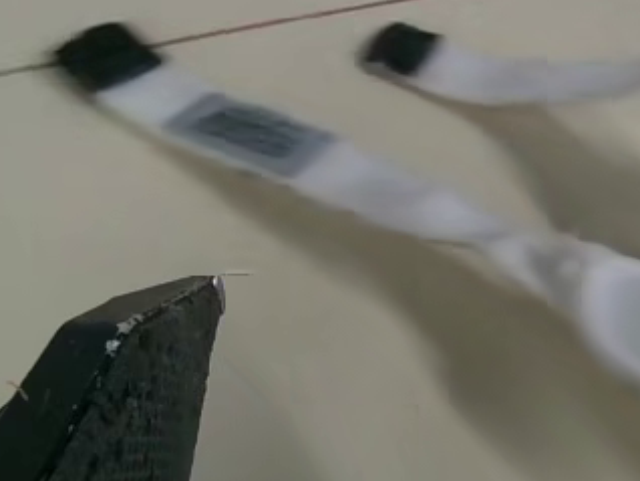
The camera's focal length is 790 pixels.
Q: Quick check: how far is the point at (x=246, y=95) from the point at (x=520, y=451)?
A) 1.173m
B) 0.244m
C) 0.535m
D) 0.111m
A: D) 0.111m
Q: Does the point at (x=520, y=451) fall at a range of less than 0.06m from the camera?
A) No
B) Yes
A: A) No
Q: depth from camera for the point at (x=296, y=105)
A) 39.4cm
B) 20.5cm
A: B) 20.5cm
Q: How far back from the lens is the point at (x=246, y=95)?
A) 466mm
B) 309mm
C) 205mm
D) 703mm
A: C) 205mm
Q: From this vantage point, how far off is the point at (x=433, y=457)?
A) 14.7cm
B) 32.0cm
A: A) 14.7cm
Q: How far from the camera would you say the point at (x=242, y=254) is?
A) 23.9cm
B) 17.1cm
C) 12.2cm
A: B) 17.1cm
